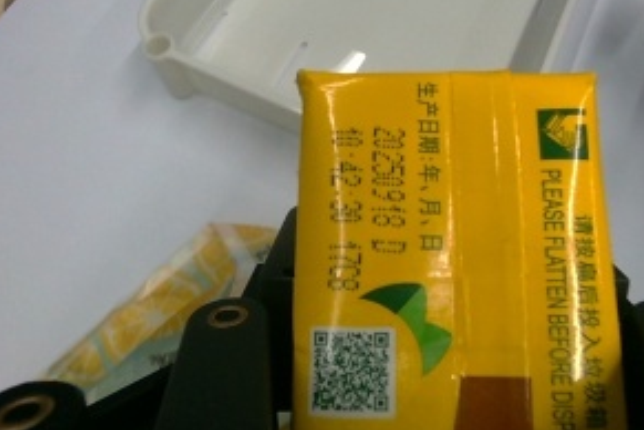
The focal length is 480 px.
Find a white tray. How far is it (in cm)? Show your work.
Pixel: (266, 7)
Edges: (142, 35), (578, 35)
Size in the image = 578 − 142 = 436 px
True size ≈ 25.1 cm
Distance = focal length × true size ÷ size in the image = 480 × 25.1 ÷ 436 = 27.6 cm
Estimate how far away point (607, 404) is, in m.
0.064
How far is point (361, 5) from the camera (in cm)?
30.3
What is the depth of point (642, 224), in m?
0.254
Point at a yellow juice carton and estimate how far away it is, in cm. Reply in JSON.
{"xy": [441, 205], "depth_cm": 6.8}
